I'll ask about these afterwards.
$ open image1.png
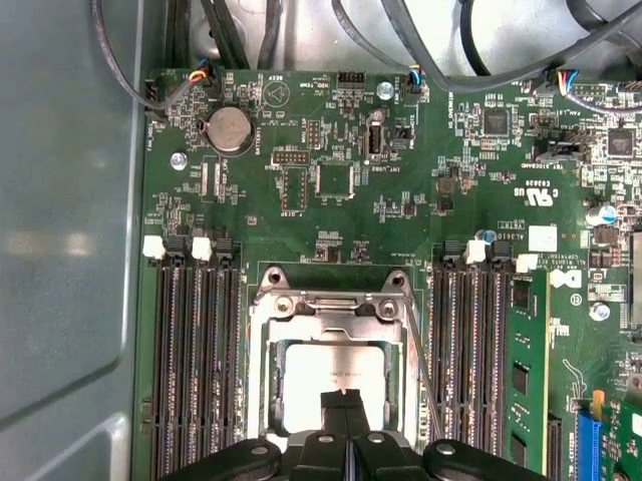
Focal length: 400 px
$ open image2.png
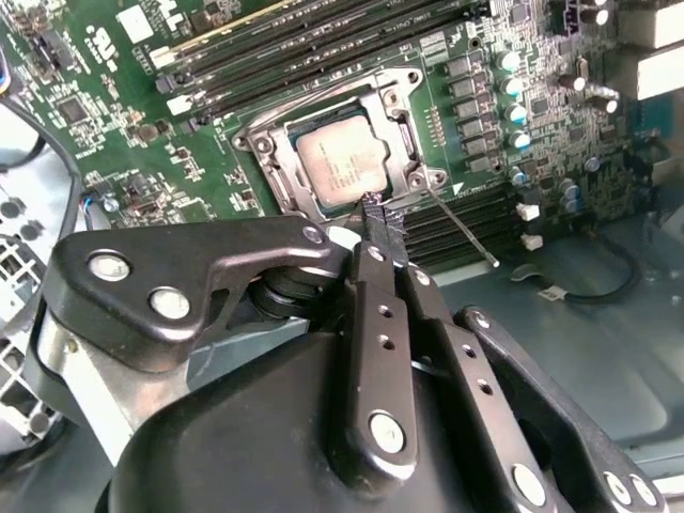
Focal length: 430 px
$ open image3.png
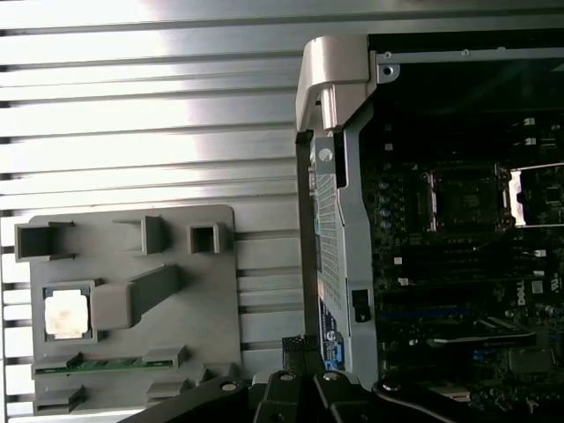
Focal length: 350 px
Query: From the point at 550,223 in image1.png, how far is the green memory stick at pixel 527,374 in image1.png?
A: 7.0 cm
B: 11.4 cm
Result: A
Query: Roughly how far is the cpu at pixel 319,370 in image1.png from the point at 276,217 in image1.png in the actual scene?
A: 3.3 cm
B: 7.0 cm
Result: B
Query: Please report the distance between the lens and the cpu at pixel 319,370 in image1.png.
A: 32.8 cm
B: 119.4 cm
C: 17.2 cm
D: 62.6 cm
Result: C
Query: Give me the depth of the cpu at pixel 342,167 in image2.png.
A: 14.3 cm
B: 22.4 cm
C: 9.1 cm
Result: B
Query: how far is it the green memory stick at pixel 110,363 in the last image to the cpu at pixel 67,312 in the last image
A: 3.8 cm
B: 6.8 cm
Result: B
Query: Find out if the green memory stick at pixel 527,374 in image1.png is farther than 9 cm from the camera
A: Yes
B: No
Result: A
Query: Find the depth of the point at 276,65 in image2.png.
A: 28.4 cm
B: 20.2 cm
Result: B
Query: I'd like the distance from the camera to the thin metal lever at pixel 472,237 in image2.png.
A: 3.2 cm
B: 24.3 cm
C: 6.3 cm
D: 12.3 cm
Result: B
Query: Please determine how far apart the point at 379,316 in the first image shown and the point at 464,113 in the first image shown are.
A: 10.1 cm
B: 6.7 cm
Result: A
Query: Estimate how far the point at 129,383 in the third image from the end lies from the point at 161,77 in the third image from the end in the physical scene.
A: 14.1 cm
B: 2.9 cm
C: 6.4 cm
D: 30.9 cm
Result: A
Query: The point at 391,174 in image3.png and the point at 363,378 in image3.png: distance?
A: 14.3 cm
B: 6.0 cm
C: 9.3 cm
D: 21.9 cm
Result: D
